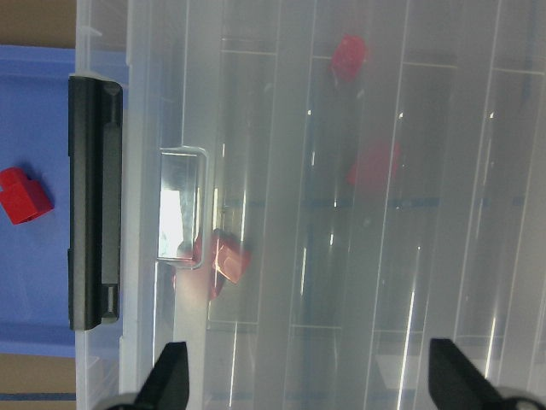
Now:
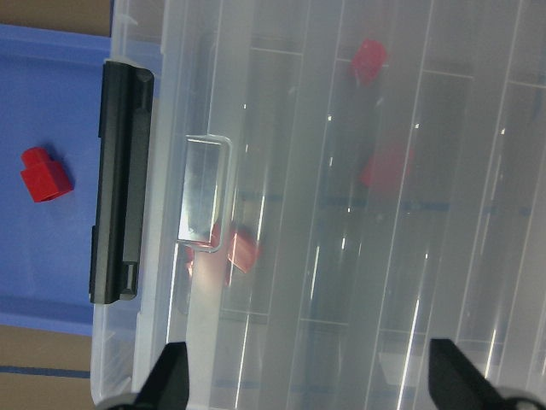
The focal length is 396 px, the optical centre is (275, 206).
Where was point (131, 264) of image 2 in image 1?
[111, 286]
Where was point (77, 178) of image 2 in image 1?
[56, 196]
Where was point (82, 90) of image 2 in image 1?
[54, 106]
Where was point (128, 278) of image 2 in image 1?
[108, 300]
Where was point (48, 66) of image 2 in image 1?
[17, 83]
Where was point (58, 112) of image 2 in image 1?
[31, 129]
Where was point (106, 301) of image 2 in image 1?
[86, 326]
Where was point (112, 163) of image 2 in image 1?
[83, 182]
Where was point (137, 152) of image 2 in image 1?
[109, 169]
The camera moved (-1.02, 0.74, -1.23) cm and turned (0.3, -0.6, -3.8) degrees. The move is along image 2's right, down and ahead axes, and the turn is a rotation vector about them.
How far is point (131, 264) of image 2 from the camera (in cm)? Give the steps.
Match in image 1: (111, 286)
Lens distortion: small
With the camera's turn undone = (111, 286) rotated by (-0.3, 0.6, 3.8) degrees = (111, 277)
Shift in x = 111 - 131 = -20 px
Pixels from centre = 111 - 275 = -164 px
Depth = (focal length * move right - pixels from centre * move ahead) / shift = (396 * (-1.02) - (-164) * (-1.23)) / (-20) = (-403.92 - 201.72) / (-20) = -605.64 / (-20) = 30.3 cm
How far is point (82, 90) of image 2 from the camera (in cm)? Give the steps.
Match in image 1: (54, 106)
Lens distortion: small
With the camera's turn undone = (54, 106) rotated by (-0.3, 0.6, 3.8) degrees = (67, 95)
Shift in x = 67 - 82 = -15 px
Pixels from centre = 67 - 275 = -208 px
Depth = (focal length * move right - pixels from centre * move ahead) / shift = (396 * (-1.02) - (-208) * (-1.23)) / (-15) = (-403.92 - 255.84) / (-15) = -659.76 / (-15) = 44.0 cm
